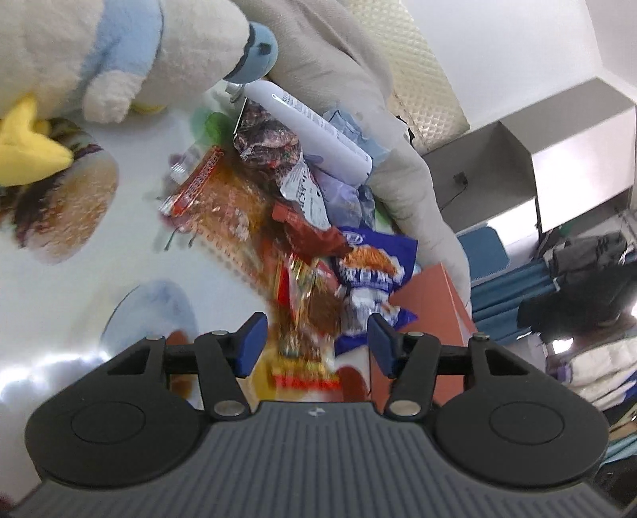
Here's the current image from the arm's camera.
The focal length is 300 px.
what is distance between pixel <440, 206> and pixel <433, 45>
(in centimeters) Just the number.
116.3

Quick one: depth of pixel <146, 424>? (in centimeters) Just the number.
4.8

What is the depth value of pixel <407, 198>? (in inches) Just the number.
26.4

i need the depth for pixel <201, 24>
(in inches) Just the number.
5.3

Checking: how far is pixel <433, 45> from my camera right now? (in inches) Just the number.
56.3

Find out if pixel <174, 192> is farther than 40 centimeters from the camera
no

